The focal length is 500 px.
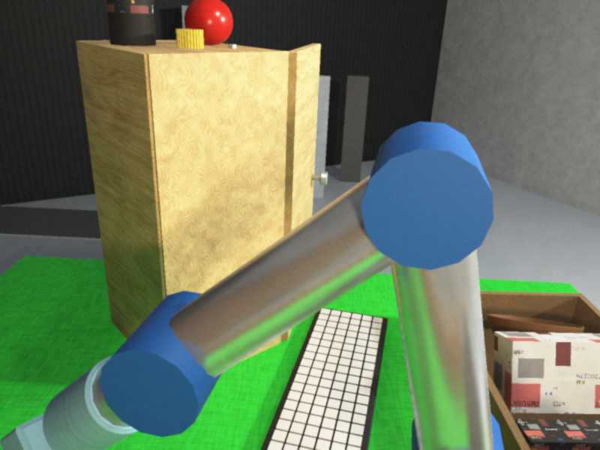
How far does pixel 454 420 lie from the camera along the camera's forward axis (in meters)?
0.344

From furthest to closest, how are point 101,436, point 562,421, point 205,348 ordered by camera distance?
point 562,421, point 101,436, point 205,348

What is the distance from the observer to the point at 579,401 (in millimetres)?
688

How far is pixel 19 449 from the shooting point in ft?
1.365

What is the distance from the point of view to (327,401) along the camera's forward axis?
0.708m

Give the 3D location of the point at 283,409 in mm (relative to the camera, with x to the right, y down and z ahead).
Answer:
(-23, 253, 692)

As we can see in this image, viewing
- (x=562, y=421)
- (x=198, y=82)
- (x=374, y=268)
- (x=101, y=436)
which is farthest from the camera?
(x=562, y=421)

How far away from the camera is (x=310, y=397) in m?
0.711

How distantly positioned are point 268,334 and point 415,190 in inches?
5.34

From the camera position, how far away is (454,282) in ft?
1.013

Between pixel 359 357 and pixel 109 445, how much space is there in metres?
0.461

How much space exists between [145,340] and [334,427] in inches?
15.92

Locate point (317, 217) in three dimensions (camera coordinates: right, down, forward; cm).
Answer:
(1.1, -0.5, 32.3)

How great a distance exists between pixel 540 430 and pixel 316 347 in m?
0.336

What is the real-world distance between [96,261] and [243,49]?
0.638 metres

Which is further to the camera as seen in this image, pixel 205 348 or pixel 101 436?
pixel 101 436

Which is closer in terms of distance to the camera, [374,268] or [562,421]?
[374,268]

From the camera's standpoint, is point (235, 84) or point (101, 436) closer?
point (101, 436)

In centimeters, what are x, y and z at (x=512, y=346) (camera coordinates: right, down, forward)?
(28.9, 16.6, 68.5)

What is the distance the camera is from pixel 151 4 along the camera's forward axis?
2.176ft

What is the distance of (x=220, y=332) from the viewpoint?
0.332 metres

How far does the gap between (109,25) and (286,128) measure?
0.267 meters

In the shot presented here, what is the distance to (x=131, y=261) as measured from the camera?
0.738m
